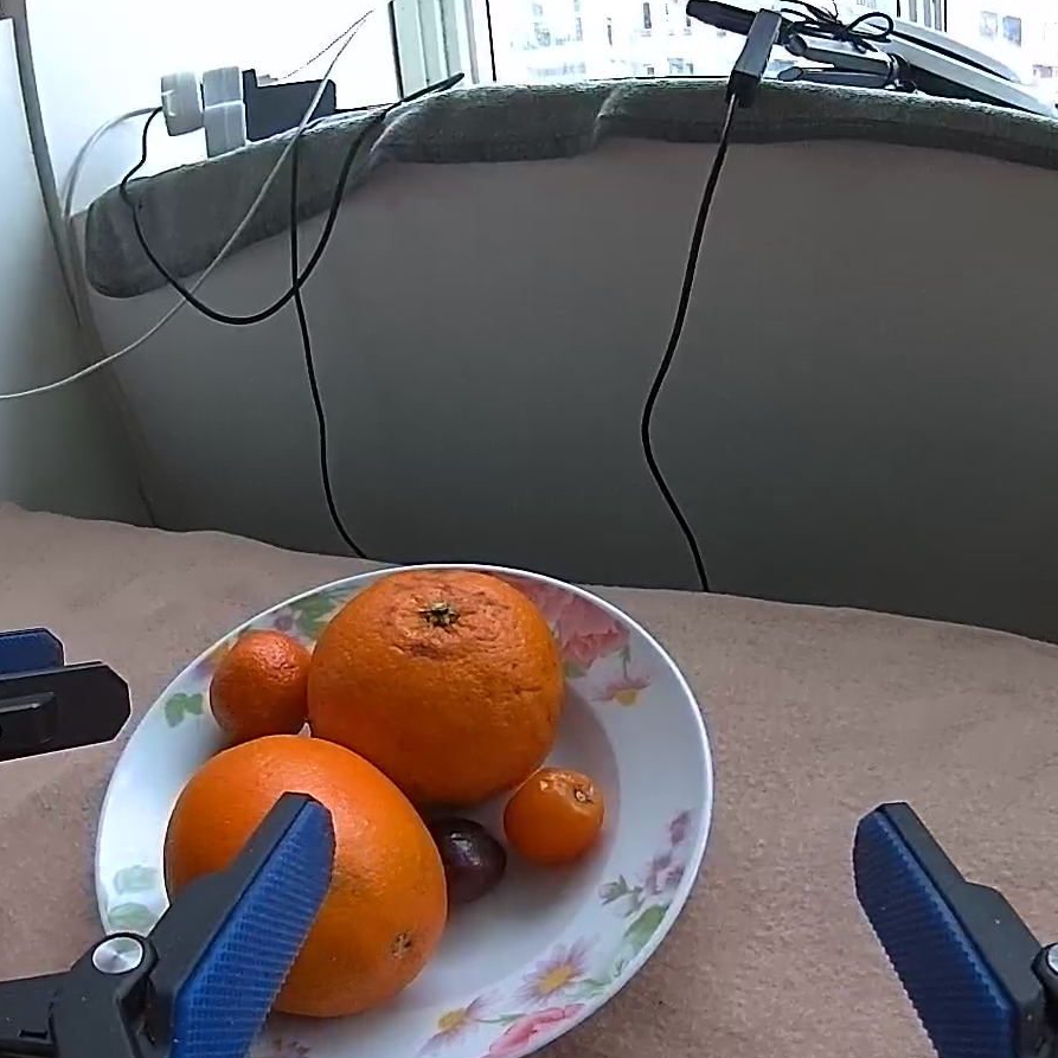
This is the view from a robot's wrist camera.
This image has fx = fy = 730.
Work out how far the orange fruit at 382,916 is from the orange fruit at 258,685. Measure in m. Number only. 0.095
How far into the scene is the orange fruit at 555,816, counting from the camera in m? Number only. 0.182
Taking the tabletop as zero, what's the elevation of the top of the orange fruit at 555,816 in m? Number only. 0.029
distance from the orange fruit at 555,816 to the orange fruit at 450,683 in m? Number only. 0.043
